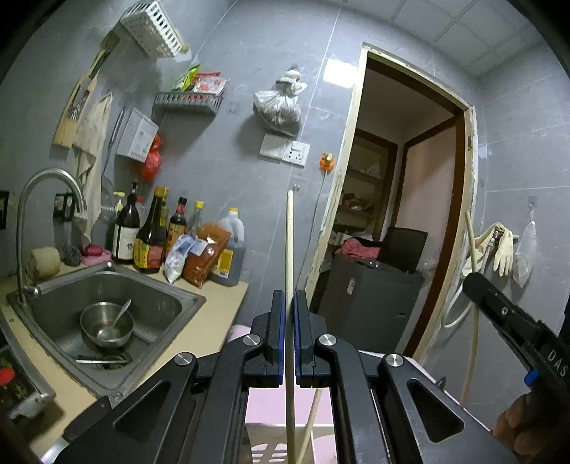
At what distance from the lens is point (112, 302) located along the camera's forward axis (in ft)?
1.559

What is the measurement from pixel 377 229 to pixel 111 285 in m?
2.089

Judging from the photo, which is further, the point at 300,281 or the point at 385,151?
the point at 385,151

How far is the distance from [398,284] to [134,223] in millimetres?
1373

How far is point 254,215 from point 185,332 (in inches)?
19.07

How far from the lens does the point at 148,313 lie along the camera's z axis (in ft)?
1.659

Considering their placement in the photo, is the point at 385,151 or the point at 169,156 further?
the point at 385,151

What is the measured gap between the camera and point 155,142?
0.640 m

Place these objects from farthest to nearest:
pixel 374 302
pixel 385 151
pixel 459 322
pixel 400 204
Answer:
pixel 385 151 > pixel 400 204 > pixel 374 302 > pixel 459 322

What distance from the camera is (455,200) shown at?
89.3cm

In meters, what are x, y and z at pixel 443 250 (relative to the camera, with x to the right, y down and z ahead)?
(0.831, 0.053, 0.939)

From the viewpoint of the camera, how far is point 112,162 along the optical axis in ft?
1.671

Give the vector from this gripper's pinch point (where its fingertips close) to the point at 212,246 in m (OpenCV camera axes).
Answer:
(-0.227, -0.017, 0.519)

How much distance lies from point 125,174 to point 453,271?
4.807 feet

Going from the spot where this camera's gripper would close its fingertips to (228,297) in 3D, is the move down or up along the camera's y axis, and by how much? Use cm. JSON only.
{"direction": "down", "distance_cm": 13.2}

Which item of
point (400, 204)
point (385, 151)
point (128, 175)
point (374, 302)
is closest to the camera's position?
point (128, 175)

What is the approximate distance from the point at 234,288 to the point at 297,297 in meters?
0.621

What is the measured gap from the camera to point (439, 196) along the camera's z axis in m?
1.240

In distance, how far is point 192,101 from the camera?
23.92 inches

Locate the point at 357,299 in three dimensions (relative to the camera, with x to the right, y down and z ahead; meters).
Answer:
(0.408, 0.340, 1.180)

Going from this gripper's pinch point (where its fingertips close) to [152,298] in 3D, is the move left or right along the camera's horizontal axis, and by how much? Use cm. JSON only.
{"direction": "left", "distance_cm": 36.8}

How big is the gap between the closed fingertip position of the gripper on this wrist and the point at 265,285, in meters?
0.681

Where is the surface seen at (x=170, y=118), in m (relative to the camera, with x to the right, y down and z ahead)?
(-0.477, -0.502, 0.707)

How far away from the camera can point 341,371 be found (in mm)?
61

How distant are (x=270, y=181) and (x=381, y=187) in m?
1.668

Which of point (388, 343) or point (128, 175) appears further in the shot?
point (388, 343)

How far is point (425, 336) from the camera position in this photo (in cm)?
89.5
